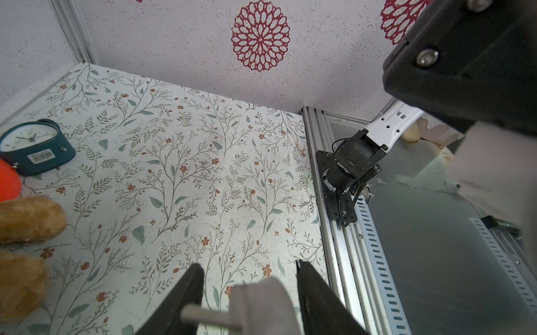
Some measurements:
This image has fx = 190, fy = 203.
gripper tip distance to the brown plush at pixel (x=32, y=217) ... 36 cm
sideways move to the alarm clock at pixel (x=36, y=148) ... left: 38 cm
viewer distance to the alarm clock at pixel (x=36, y=148) ... 32 cm
